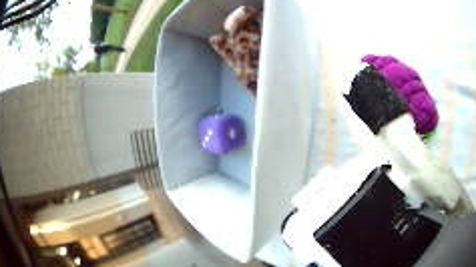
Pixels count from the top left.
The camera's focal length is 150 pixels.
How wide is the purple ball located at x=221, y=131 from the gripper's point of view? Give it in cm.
8.7 cm
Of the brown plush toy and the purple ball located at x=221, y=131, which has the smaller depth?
the brown plush toy
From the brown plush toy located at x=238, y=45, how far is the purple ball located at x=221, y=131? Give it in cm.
15.6 cm
